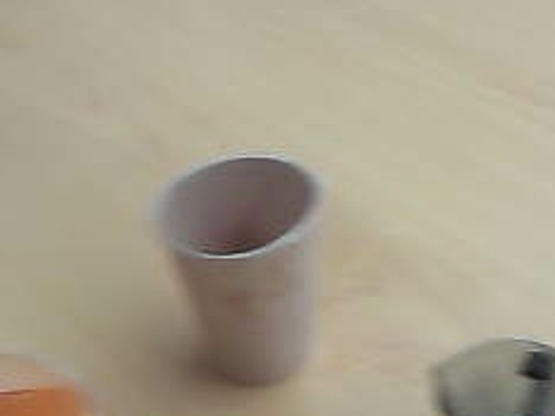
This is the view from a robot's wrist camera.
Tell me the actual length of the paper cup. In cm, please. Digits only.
10.7
